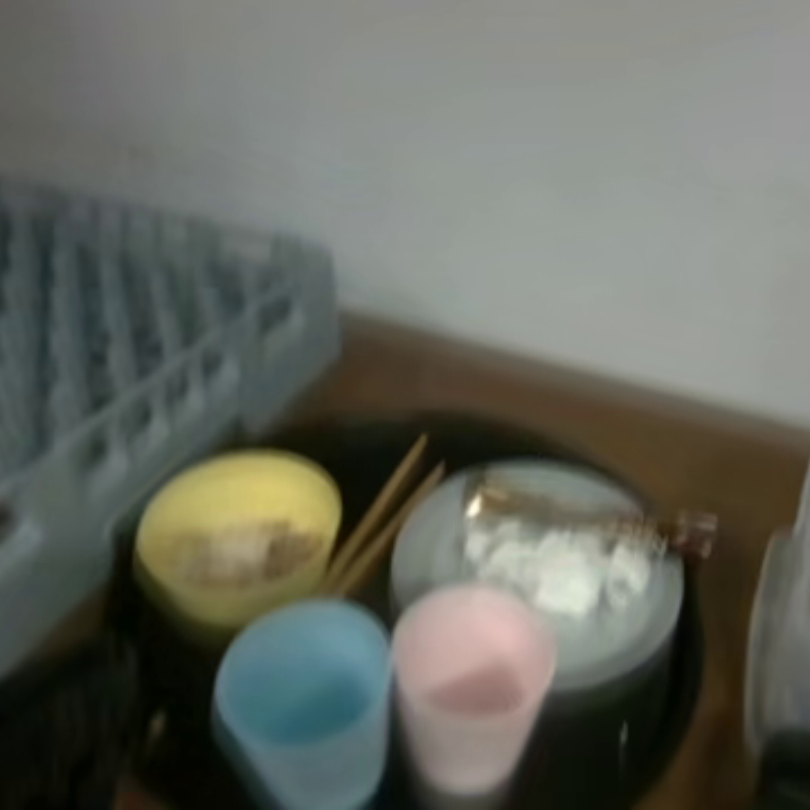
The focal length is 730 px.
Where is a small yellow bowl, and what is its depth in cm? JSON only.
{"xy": [257, 484], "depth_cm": 50.0}
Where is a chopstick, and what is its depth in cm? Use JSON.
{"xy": [343, 586], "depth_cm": 47.1}
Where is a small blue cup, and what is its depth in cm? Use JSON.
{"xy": [302, 676], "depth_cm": 35.8}
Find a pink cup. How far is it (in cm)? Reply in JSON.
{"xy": [473, 649], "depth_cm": 37.3}
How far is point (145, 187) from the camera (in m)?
0.807
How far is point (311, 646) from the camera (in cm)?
35.7
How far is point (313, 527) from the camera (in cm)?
49.6
